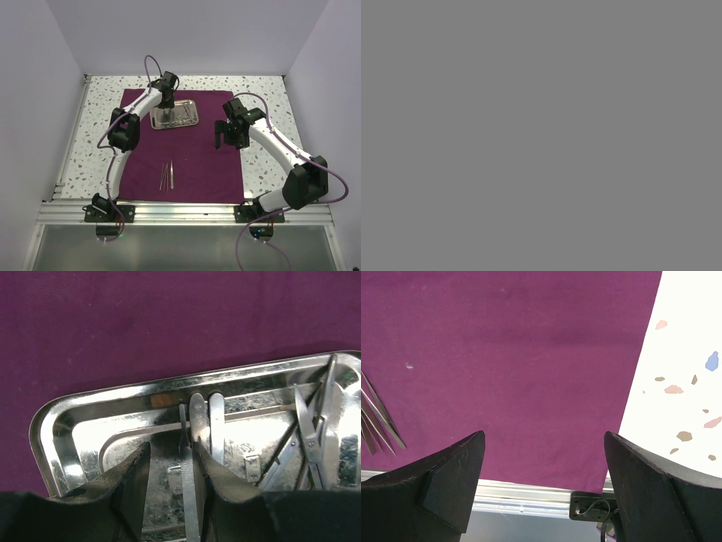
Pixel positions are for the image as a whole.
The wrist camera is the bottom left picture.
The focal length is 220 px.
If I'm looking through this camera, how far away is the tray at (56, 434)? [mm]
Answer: Estimated at 156 mm.
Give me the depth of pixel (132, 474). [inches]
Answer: 3.6 in or so.
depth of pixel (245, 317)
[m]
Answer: Around 0.140 m.
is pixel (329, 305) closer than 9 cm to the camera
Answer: nope
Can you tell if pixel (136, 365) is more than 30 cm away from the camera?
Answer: nope
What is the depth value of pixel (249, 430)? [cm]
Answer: Around 16.1 cm.
